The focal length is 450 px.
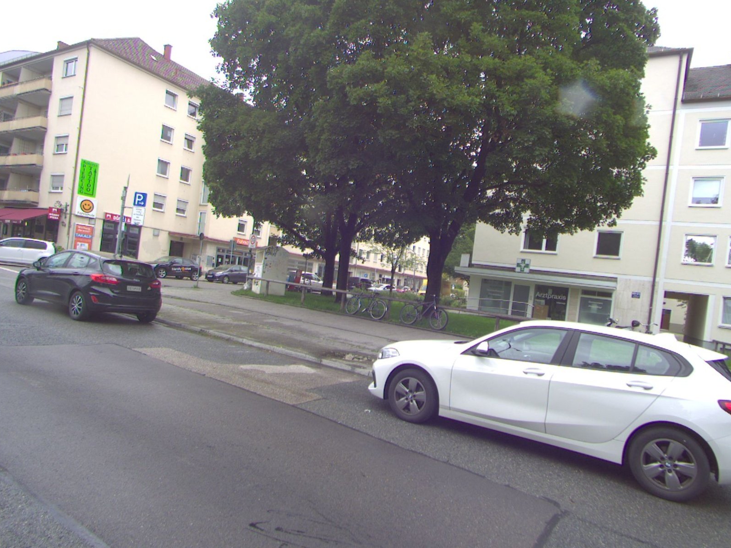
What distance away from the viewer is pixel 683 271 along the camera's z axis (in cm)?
2302

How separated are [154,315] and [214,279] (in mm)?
23898

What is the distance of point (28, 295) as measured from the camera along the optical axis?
427 inches

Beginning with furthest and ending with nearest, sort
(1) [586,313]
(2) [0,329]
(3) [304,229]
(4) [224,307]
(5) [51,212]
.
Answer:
(5) [51,212], (3) [304,229], (1) [586,313], (4) [224,307], (2) [0,329]

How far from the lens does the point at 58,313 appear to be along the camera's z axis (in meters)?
10.3

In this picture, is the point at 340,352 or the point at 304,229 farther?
the point at 304,229

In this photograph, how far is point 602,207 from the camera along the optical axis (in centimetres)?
1521

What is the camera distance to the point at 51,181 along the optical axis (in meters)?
34.6

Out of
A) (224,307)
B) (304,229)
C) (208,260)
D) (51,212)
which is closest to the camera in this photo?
(224,307)

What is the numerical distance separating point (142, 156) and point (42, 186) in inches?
290

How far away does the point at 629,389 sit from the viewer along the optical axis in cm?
421

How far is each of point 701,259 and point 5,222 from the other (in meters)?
43.7

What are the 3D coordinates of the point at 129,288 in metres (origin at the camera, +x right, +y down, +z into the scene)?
(-5.10, 0.31, 9.97)

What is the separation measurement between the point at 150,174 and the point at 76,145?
5320mm

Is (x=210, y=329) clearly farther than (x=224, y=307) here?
No

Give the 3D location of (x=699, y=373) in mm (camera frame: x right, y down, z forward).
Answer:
(3145, 900, 4100)

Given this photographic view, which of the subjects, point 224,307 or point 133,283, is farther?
point 224,307

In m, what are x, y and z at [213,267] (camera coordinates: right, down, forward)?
(-13.45, -0.51, 40.69)

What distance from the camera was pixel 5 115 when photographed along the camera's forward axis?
4077 cm

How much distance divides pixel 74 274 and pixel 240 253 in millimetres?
33950

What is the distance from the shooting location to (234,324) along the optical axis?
38.3ft

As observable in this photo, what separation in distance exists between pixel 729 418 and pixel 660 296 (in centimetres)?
2334

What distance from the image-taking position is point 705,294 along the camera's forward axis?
22705mm
